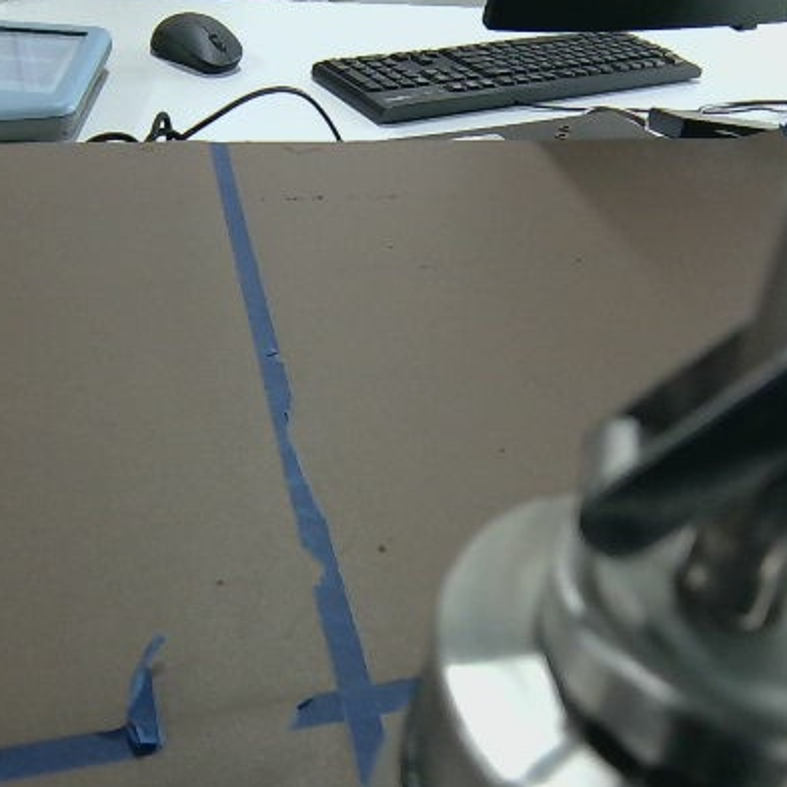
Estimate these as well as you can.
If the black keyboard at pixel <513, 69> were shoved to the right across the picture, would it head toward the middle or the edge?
the edge

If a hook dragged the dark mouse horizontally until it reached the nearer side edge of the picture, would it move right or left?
left

